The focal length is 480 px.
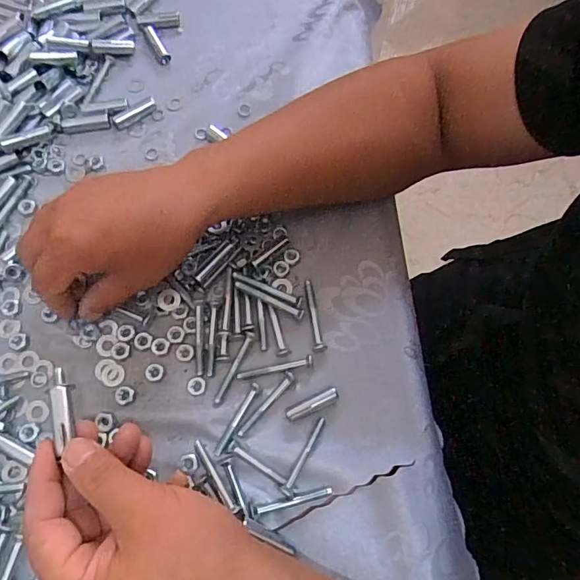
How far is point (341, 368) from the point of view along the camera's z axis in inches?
13.96

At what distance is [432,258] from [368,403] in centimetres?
96.9

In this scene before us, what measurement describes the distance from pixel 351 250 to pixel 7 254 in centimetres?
27.1

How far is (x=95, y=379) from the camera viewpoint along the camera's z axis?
350 millimetres

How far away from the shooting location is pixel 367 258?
0.385m

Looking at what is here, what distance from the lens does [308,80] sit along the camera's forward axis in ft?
1.443

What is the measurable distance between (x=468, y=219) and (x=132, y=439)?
1132 millimetres

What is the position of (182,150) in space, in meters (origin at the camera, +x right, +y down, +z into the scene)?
(-0.094, -0.122, 0.416)

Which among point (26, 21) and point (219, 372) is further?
point (26, 21)

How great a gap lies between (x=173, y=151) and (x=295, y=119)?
12.6cm

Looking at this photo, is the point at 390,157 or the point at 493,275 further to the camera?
the point at 493,275

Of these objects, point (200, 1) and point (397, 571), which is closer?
point (397, 571)

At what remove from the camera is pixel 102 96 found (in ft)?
1.400

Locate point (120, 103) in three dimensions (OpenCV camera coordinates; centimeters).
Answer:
(-14.9, -16.4, 42.1)

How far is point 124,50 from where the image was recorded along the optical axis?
1.446 feet

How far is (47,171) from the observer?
0.401 m

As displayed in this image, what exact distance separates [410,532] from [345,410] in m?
0.089

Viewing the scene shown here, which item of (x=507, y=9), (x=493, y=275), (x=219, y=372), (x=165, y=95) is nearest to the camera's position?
(x=219, y=372)

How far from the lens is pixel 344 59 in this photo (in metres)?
0.452

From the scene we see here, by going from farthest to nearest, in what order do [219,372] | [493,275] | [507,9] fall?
[507,9]
[493,275]
[219,372]

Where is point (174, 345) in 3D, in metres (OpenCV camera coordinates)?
(-0.086, 0.041, 0.356)

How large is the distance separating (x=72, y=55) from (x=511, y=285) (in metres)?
0.496

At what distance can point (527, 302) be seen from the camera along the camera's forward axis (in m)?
0.511
